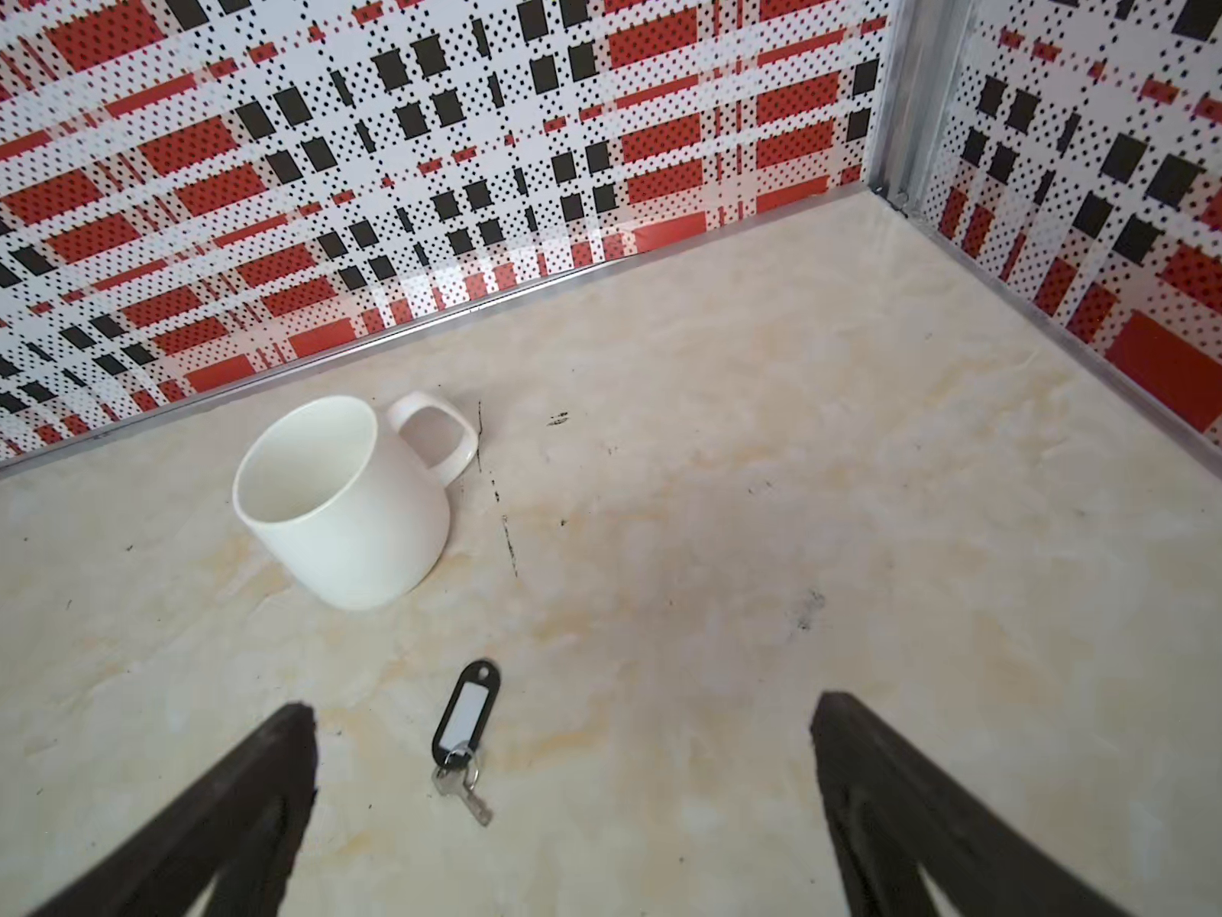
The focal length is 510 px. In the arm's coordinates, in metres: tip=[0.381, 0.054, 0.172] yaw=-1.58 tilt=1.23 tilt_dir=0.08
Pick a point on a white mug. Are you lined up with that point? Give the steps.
White mug: pixel (340, 498)
Spot straight below the gripper: (659, 857)
Error right in the picture ≈ -0.124 m
Error up in the picture ≈ 0.124 m
Picture right, in the arm's axes = (cos(yaw), sin(yaw)) = (cos(-1.58), sin(-1.58)) = (-0.009, -1.000)
Picture up, in the arm's axes = (-sin(yaw), cos(yaw)) = (1.000, -0.009)
Move = error right × picture right + error up × picture up = -0.124 × (-0.009, -1.000) + 0.124 × (1.000, -0.009) = (0.125, 0.123) m
Goal = tip + move = (0.381, 0.054) + (0.125, 0.123) = (0.506, 0.177) m
Distance to move = √(0.125² + 0.123²) = 0.175 m
Lined up (within 0.02 m)? 0.175 ≥ 0.02, so no
